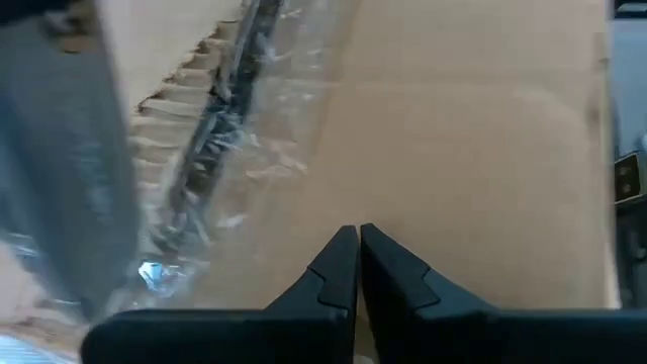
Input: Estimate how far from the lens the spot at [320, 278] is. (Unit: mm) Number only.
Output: 68
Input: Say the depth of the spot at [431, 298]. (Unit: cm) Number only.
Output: 6.0
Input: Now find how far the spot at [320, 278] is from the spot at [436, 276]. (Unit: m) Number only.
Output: 0.024
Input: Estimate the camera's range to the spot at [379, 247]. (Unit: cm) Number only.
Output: 8.6
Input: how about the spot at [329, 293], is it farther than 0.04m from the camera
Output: yes
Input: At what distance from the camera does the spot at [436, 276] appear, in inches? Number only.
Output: 2.7
